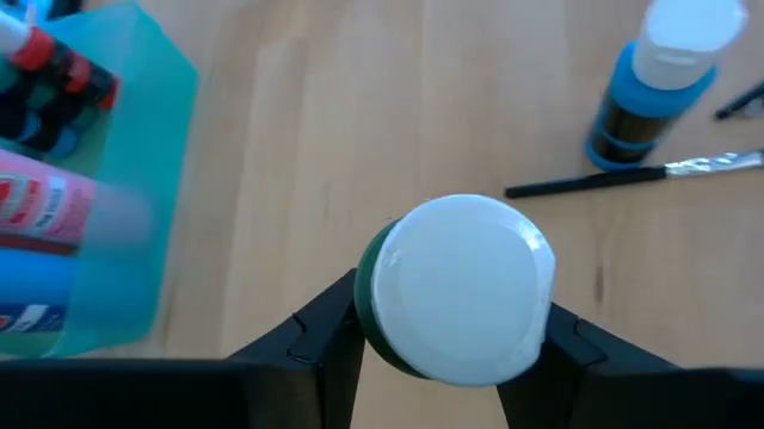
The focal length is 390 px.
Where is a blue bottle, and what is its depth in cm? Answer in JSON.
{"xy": [664, 73], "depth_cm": 13.5}
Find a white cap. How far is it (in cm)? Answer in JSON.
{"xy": [690, 28], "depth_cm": 12.6}
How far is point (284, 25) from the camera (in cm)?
32.1
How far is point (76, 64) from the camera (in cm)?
31.8
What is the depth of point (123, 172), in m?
0.262
